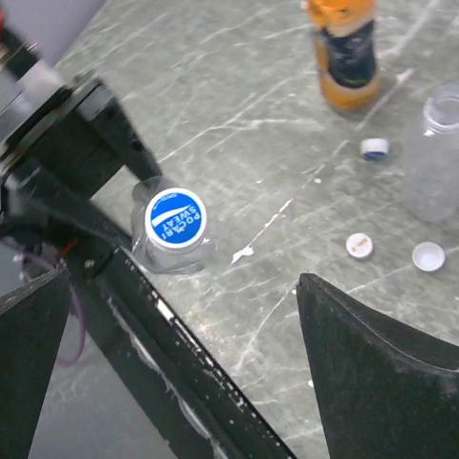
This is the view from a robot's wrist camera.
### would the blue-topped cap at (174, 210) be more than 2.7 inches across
no

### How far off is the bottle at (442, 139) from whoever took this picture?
about 12.2 inches

